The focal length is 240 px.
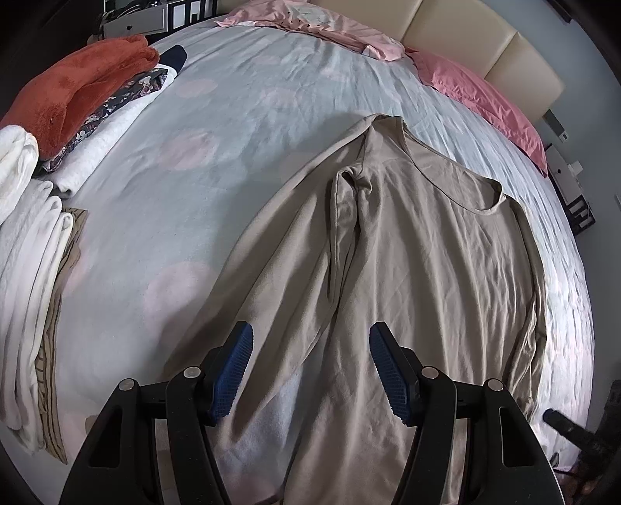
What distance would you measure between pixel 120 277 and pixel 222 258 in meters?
0.10

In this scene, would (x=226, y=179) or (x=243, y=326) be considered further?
(x=226, y=179)

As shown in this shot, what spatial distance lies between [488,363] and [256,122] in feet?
1.38

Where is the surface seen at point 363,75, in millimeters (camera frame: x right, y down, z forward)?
(125, -445, 426)

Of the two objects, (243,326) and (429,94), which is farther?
(429,94)

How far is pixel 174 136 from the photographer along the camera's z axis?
23.2 cm

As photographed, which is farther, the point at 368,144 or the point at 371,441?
the point at 368,144

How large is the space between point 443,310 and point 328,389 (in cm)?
14.5

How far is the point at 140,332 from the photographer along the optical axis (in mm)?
148

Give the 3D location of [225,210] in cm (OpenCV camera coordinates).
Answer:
(-7.9, -4.9, 20.7)

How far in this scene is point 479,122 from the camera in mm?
539

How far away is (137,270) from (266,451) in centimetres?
18.1

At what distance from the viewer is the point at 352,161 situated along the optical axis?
10.52 inches

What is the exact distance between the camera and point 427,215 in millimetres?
265

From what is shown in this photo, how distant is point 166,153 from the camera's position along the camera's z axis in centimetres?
21.9

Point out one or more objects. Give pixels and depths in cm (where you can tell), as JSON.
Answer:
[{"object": "nightstand", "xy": [575, 194]}, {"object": "beige long-sleeved shirt", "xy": [427, 272], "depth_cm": 22.5}]

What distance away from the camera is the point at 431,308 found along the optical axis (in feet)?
0.69

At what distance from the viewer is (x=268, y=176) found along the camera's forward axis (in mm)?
235
